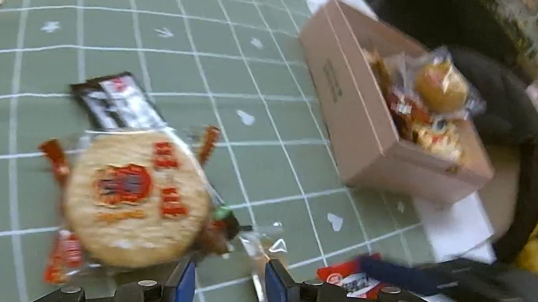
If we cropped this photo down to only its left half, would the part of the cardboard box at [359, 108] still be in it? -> no
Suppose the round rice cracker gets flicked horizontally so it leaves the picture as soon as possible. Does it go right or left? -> left
